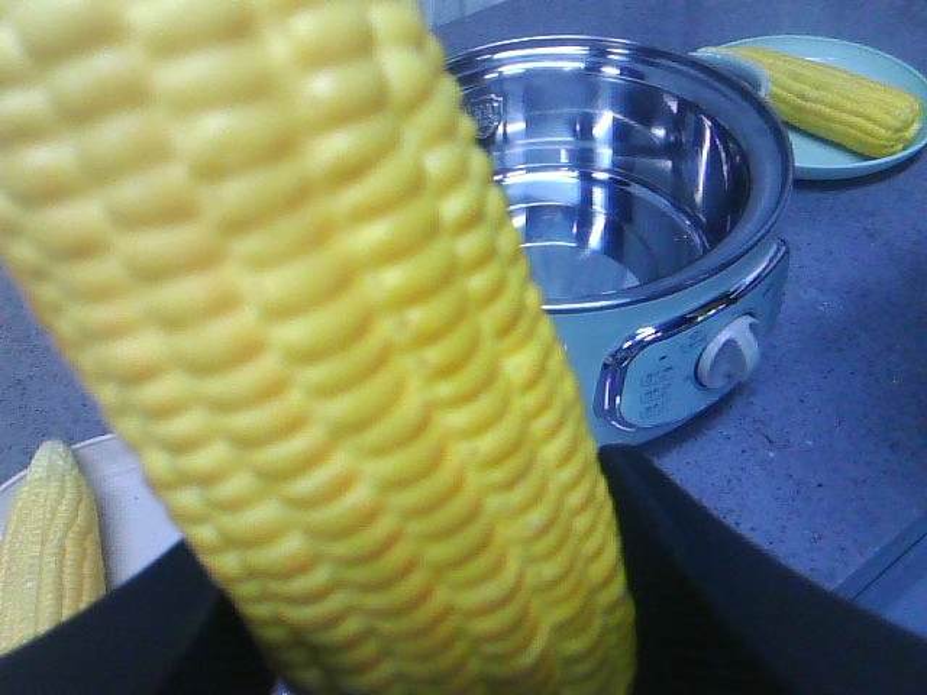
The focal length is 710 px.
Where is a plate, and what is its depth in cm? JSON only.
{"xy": [819, 158], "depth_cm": 56.1}
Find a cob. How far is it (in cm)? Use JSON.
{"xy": [294, 303], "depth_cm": 6.4}
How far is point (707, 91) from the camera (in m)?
0.41
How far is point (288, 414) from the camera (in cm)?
6.7
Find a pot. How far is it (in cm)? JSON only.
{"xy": [642, 165], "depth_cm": 46.0}
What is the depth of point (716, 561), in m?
0.08
